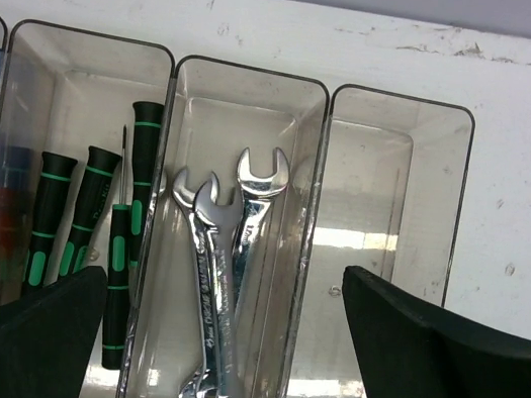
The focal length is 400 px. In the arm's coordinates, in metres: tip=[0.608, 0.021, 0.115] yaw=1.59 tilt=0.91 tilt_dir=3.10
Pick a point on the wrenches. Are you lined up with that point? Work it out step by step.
Wrenches: at (220, 286)
Where the gripper would land if lowered vertically: (218, 261)
Offset right in the image ~ 0.001 m
Offset up in the image ~ -0.015 m
Image right, in the arm's axes = (cos(yaw), sin(yaw)) = (cos(1.59), sin(1.59)) = (-0.019, 1.000)
Image up, in the arm's axes = (-sin(yaw), cos(yaw)) = (-1.000, -0.019)
Move = offset right * image right + offset up * image up = 0.001 * (-0.019, 1.000) + (-0.015) * (-1.000, -0.019) = (0.015, 0.001) m
New position = tip + move = (0.608, 0.021) + (0.015, 0.001) = (0.623, 0.022) m
Distance to move = sqrt(0.015**2 + 0.001**2) = 0.015 m
Lined up (within 0.02 m)? 0.015 < 0.02, so yes
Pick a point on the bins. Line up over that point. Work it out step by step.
Bins: at (367, 235)
Where the gripper would land if lowered vertically: (218, 261)
Offset right in the image ~ 0.096 m
Offset up in the image ~ 0.015 m
Image right, in the arm's axes = (cos(yaw), sin(yaw)) = (cos(1.59), sin(1.59)) = (-0.019, 1.000)
Image up, in the arm's axes = (-sin(yaw), cos(yaw)) = (-1.000, -0.019)
Move = offset right * image right + offset up * image up = 0.096 * (-0.019, 1.000) + 0.015 * (-1.000, -0.019) = (-0.017, 0.096) m
New position = tip + move = (0.608, 0.021) + (-0.017, 0.096) = (0.591, 0.117) m
Distance to move = sqrt((-0.017)**2 + 0.096**2) = 0.097 m
Lined up before moving (within 0.02 m)? 0.097 >= 0.02, so no
